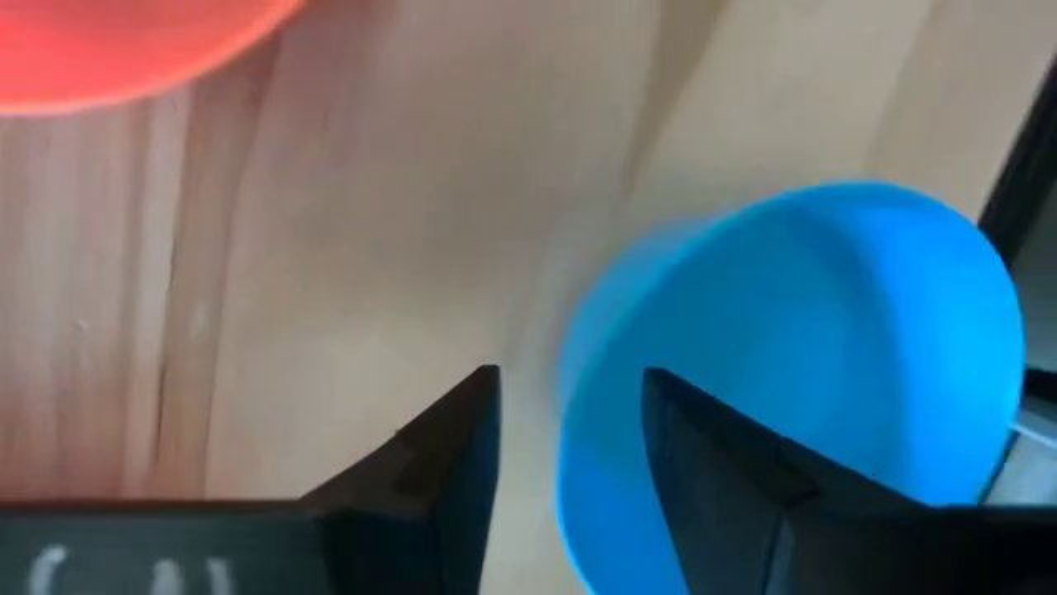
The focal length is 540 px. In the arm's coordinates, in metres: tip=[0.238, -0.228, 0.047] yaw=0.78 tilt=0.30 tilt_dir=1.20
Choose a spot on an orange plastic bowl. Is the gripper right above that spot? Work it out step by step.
Orange plastic bowl: pixel (101, 66)
Spot straight below the gripper: (522, 332)
Error right in the picture ≈ -0.082 m
Error up in the picture ≈ 0.062 m
Picture right, in the arm's axes = (cos(yaw), sin(yaw)) = (cos(0.78), sin(0.78)) = (0.711, 0.703)
Picture up, in the arm's axes = (-sin(yaw), cos(yaw)) = (-0.703, 0.711)
Move = error right × picture right + error up × picture up = -0.082 × (0.711, 0.703) + 0.062 × (-0.703, 0.711) = (-0.102, -0.014) m
Target = tip + move = (0.238, -0.228) + (-0.102, -0.014) = (0.136, -0.242) m
Length of the move = √((-0.102)² + (-0.014)²) = 0.103 m
Lined up (within 0.02 m)? 0.103 ≥ 0.02, so no
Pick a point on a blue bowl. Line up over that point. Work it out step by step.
Blue bowl: pixel (823, 303)
Spot straight below the gripper: (522, 332)
Error right in the picture ≈ 0.079 m
Error up in the picture ≈ 0.009 m
Picture right, in the arm's axes = (cos(yaw), sin(yaw)) = (cos(0.78), sin(0.78)) = (0.711, 0.703)
Picture up, in the arm's axes = (-sin(yaw), cos(yaw)) = (-0.703, 0.711)
Move = error right × picture right + error up × picture up = 0.079 × (0.711, 0.703) + 0.009 × (-0.703, 0.711) = (0.050, 0.062) m
Target = tip + move = (0.238, -0.228) + (0.050, 0.062) = (0.288, -0.166) m
Length of the move = √(0.050² + 0.062²) = 0.080 m
Lined up already (within 0.02 m)? 0.080 ≥ 0.02, so no
